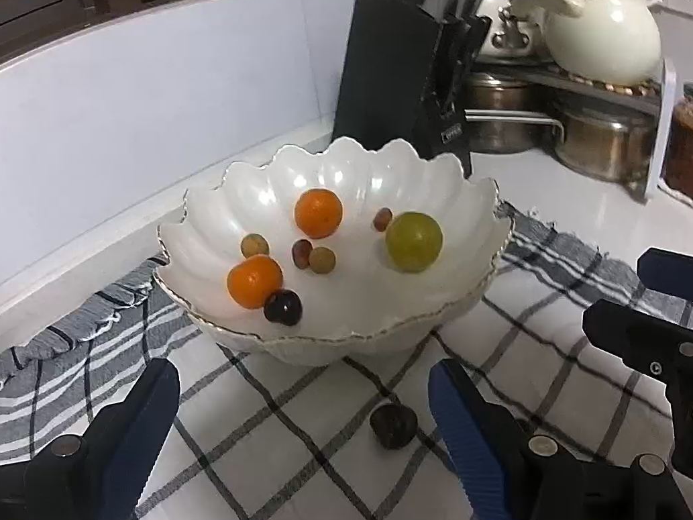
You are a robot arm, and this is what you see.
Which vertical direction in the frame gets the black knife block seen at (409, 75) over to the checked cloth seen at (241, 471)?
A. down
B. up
A.
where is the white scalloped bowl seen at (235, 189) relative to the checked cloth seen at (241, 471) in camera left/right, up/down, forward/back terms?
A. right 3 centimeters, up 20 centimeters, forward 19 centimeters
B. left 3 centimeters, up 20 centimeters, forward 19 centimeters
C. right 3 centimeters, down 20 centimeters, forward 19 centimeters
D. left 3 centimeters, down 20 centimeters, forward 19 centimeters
B.
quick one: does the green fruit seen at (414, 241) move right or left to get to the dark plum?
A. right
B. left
B.
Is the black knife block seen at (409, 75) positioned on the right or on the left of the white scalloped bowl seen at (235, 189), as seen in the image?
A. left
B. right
B.
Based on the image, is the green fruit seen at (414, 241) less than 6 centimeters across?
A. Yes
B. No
A.
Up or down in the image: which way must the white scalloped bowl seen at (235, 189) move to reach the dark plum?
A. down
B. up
A.
